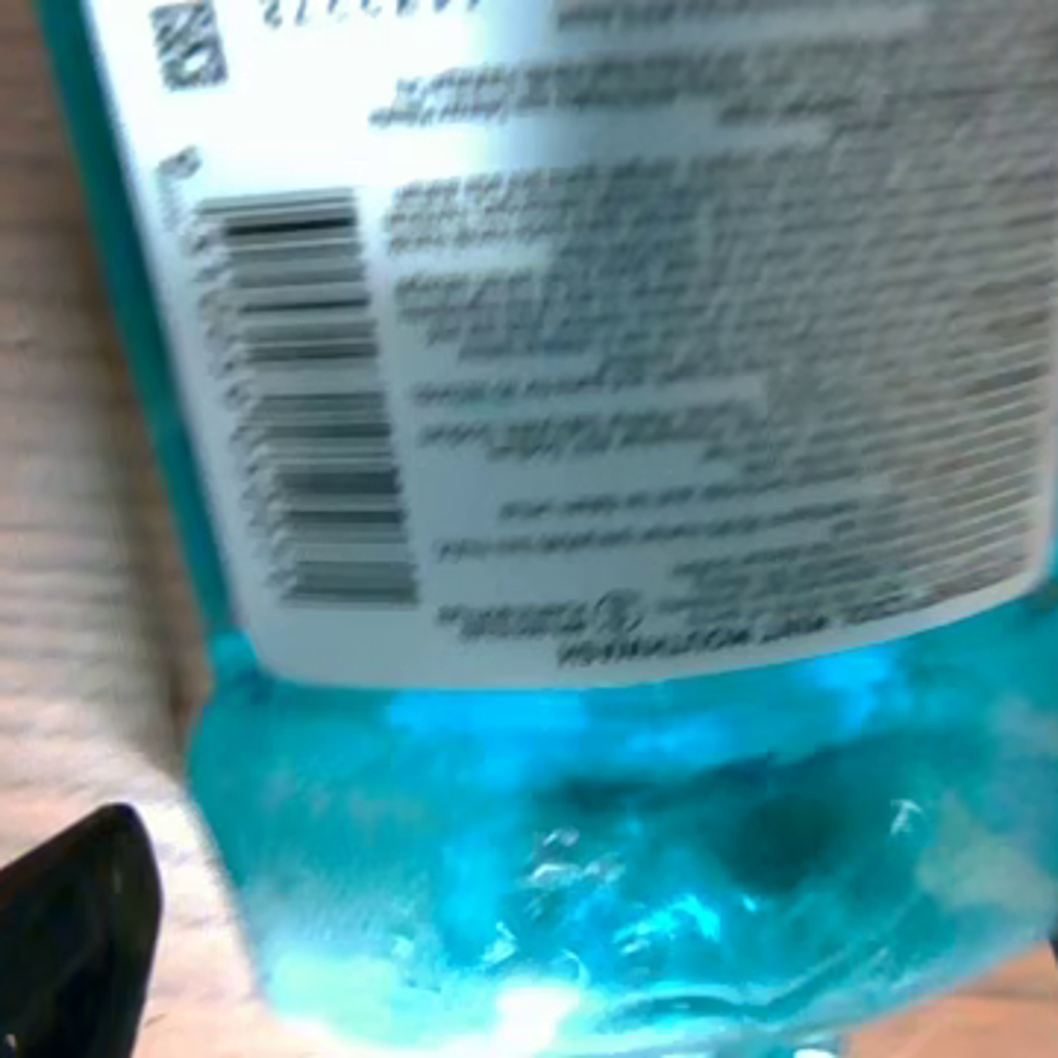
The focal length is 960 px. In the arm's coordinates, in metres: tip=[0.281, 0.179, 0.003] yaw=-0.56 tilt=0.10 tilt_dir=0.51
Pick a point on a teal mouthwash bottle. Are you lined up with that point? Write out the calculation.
Teal mouthwash bottle: at (621, 283)
Going straight down, the gripper lands at: (568, 875)
Gap right in the picture ~ 0.002 m
Gap up in the picture ~ 0.059 m
Picture right, in the arm's axes = (cos(yaw), sin(yaw)) = (cos(-0.56), sin(-0.56)) = (0.847, -0.531)
Picture up, in the arm's axes = (-sin(yaw), cos(yaw)) = (0.531, 0.847)
Move = gap right * picture right + gap up * picture up = 0.002 * (0.847, -0.531) + 0.059 * (0.531, 0.847) = (0.033, 0.049) m
New position = tip + move = (0.281, 0.179) + (0.033, 0.049) = (0.314, 0.228) m
Distance to move = sqrt(0.033**2 + 0.049**2) = 0.059 m
Lined up (within 0.02 m)? 0.059 >= 0.02, so no
